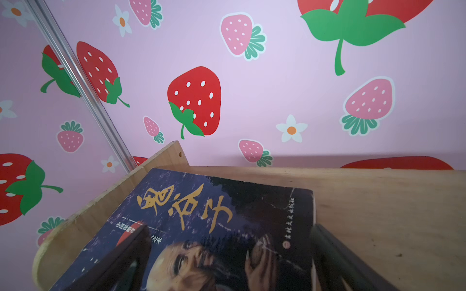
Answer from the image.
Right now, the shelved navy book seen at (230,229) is 1.9 inches from the gripper tips.
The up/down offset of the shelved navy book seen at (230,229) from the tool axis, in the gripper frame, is 1.4 inches down.
